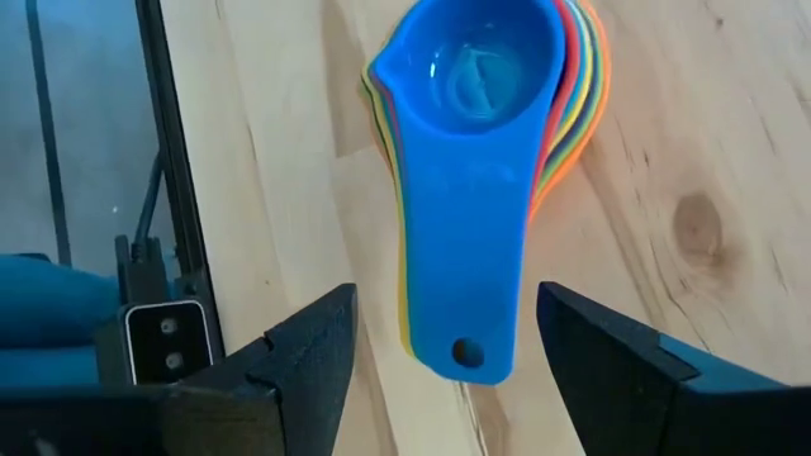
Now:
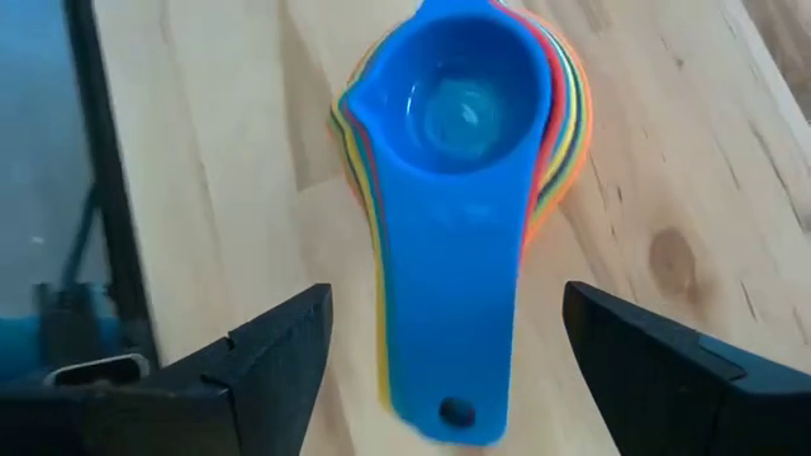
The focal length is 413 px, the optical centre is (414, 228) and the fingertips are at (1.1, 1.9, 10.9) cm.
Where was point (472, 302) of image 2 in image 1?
[482, 254]
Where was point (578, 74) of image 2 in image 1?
[595, 35]
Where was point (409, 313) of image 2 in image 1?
[425, 263]
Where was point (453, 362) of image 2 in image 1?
[464, 307]
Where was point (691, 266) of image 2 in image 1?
[718, 231]
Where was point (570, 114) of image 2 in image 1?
[585, 74]
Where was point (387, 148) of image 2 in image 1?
[409, 110]
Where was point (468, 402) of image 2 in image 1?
[477, 342]
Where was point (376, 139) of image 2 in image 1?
[400, 102]
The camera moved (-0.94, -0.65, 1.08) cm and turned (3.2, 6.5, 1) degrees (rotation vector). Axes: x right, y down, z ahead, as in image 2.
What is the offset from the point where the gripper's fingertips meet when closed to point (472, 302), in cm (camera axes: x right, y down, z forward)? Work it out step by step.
Match in image 1: (482, 254)
Lens distortion: small
Without the rotation = (482, 254) rotated by (-3.2, -6.5, -1) degrees = (435, 276)
Shift in x = 435 − 472 = -37 px
Pixels from centre = 435 − 414 = 21 px
Depth = (focal length × move right − pixels from centre × move ahead) ÷ shift = (413 × (-0.94) − 21 × 1.08) ÷ (-37) = (-388.22 − 22.68) ÷ (-37) = -410.9 ÷ (-37) = 11.1 cm
Right of the camera = (x − centre x) × depth ÷ focal length = (472 − 414) × 11.1 ÷ 413 = 1.6 cm
Down from the camera = (y − centre y) × depth ÷ focal length = (302 − 228) × 11.1 ÷ 413 = 2.0 cm
Offset = (right, down, depth) − fingertips = (1.6, 2.0, 11.1) − (1.1, 1.9, 10.9) = (0.5, 0.1, 0.2) cm
Between the fingers? yes
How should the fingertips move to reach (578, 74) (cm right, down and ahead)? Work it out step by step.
Match in image 1: (595, 35)
Lens distortion: small
Without the rotation = (595, 35) rotated by (-3.2, -6.5, -1) degrees = (535, 67)
Shift in x = 535 − 578 = -43 px
Pixels from centre = 535 − 414 = 121 px
Depth = (focal length × move right − pixels from centre × move ahead) ÷ shift = (413 × (-0.94) − 121 × 1.08) ÷ (-43) = (-388.22 − 130.68) ÷ (-43) = -518.9 ÷ (-43) = 12.1 cm
Right of the camera = (x − centre x) × depth ÷ focal length = (578 − 414) × 12.1 ÷ 413 = 4.8 cm
Down from the camera = (y − centre y) × depth ÷ focal length = (74 − 228) × 12.1 ÷ 413 = -4.5 cm
Offset = (right, down, depth) − fingertips = (4.8, -4.5, 12.1) − (1.1, 1.9, 10.9) = (3.7, -6.4, 1.2) cm
Between the fingers? no
